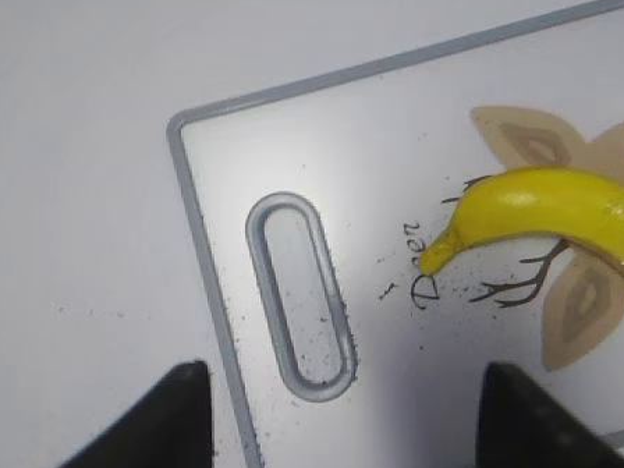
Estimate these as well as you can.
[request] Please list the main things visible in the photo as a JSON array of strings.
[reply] ["yellow banana", "white board with grey outlines", "beige petal-like shapes", "dark printed lettering and branch-like lines", "dark gripper fingers"]
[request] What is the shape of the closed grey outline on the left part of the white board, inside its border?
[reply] An elongated rounded rectangle.
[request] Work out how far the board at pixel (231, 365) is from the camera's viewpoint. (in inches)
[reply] 14.2 inches
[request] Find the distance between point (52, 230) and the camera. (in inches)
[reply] 14.9 inches
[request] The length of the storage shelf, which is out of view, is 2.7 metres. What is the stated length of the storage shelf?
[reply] The storage shelf is stated to be 2.7 metres long.
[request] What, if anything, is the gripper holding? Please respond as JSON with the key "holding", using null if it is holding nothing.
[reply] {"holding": null}
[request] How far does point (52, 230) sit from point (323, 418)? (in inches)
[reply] 7.0 inches
